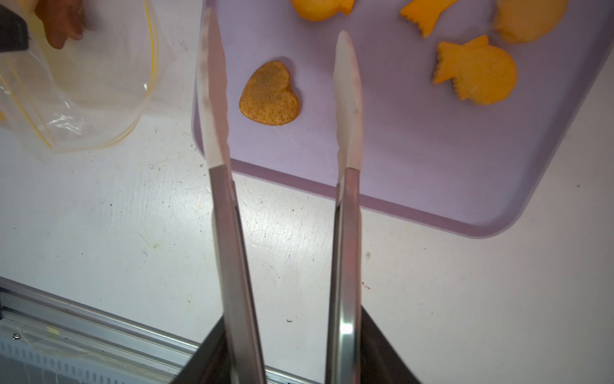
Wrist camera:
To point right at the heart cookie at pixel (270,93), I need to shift 2.7 cm left and 7.5 cm up.
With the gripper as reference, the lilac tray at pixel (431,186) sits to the right.
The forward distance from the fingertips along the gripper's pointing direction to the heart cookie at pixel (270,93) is 14.7 cm.
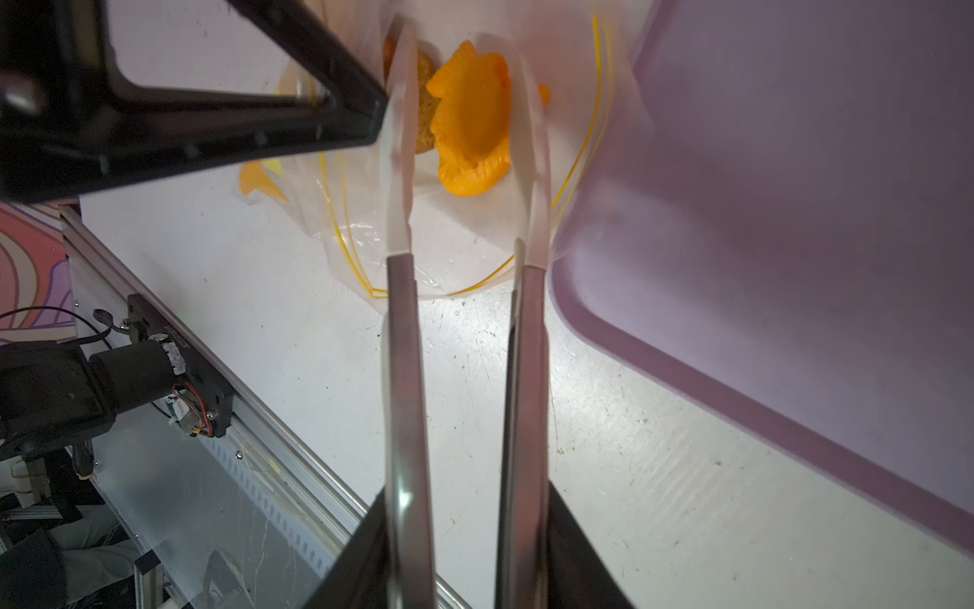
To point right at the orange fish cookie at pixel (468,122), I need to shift 0.3 cm left and 8.7 cm up.
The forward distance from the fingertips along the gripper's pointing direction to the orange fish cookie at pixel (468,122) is 10.9 cm.
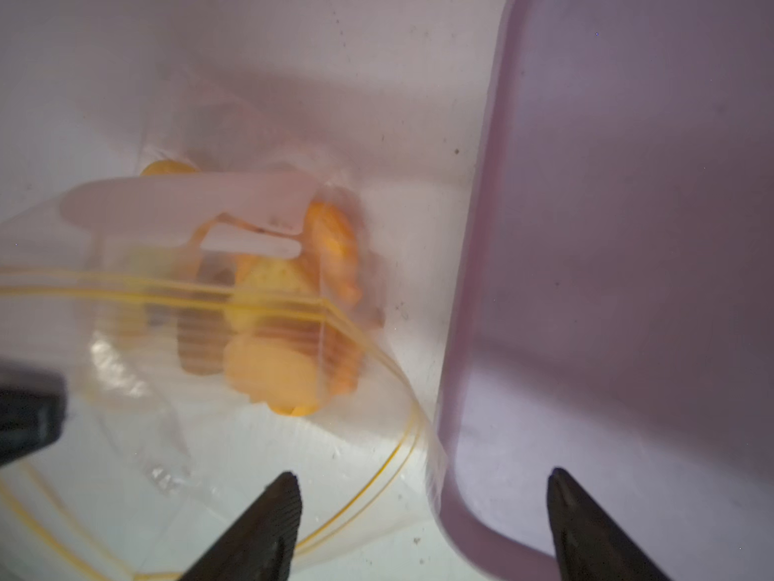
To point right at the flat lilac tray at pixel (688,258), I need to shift 8.9 cm right and 4.7 cm up.
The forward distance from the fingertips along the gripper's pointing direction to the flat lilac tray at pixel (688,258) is 4.8 cm.
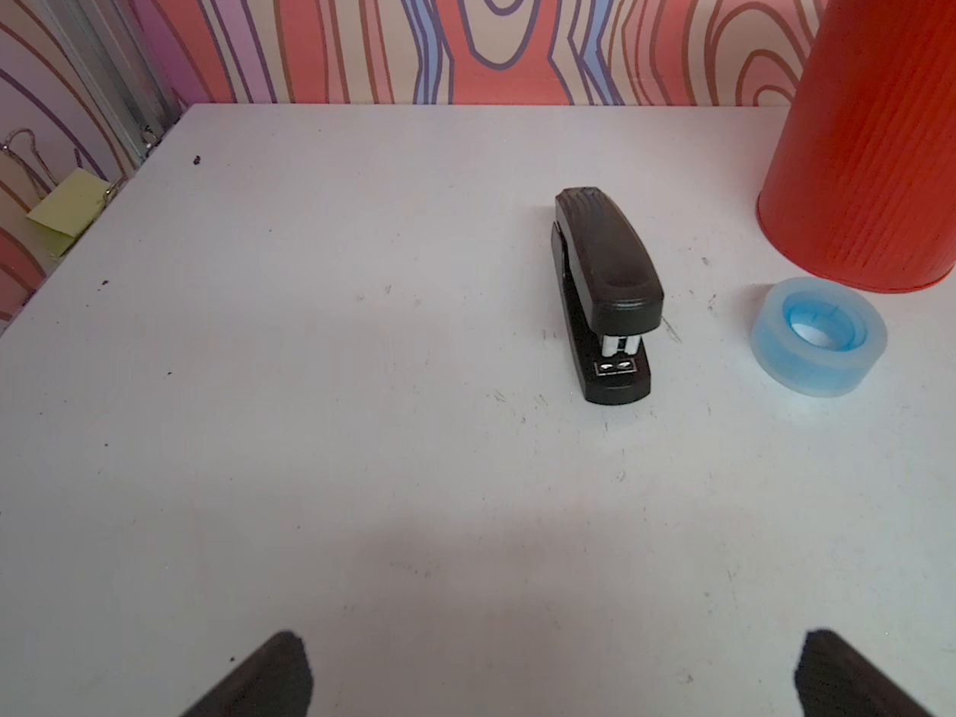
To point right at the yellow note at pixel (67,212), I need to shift 28.8 cm left and 3.0 cm up.
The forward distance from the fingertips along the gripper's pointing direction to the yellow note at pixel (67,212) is 25.0 cm.
